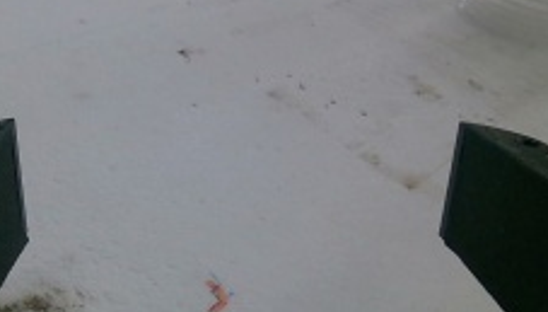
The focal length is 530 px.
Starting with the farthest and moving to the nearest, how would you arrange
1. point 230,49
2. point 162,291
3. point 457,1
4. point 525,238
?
point 457,1 → point 230,49 → point 162,291 → point 525,238

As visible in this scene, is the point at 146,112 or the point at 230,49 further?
the point at 230,49

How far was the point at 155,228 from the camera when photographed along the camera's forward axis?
164 millimetres

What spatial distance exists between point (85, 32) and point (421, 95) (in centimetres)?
16.8

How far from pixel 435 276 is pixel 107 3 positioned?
216mm

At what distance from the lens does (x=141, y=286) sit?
14.7cm

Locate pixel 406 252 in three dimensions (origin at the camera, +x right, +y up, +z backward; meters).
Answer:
(0.042, -0.031, -0.181)

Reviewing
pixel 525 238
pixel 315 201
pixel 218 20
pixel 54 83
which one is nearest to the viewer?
pixel 525 238

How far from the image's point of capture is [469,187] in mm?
102

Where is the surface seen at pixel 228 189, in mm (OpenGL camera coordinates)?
(-17, -12, -186)

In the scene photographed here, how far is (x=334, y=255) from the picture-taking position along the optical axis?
17.3 centimetres

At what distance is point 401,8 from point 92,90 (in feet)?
0.71

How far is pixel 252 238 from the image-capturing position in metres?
0.17

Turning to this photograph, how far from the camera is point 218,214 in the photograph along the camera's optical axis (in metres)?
0.17

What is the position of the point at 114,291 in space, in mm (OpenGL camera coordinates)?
(-45, -38, -143)

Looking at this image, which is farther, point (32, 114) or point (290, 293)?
point (32, 114)

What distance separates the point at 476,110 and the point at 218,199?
14.7cm

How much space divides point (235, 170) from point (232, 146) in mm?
14

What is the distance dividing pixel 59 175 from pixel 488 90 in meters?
0.21

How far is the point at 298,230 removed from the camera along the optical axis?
0.584 feet

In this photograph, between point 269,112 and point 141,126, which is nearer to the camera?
point 141,126

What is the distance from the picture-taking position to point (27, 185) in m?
0.17

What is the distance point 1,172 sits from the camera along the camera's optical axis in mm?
87
